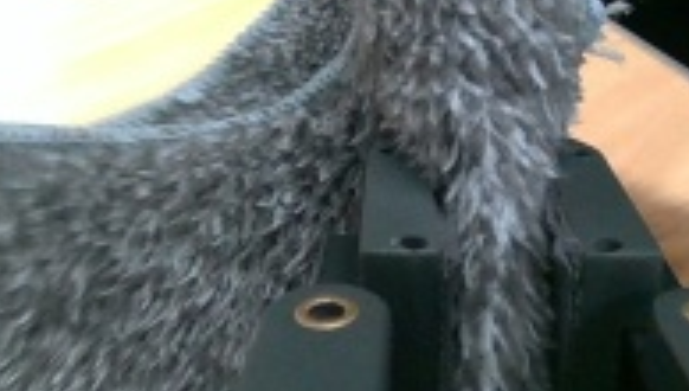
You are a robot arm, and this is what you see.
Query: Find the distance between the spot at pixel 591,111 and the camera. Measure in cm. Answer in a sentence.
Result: It's roughly 43.0 cm from the lens.
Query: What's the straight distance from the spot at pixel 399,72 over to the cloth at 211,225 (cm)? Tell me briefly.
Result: Approximately 4.1 cm.
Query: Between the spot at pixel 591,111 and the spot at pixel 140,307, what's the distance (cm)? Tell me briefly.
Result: Best guess: 35.5 cm.
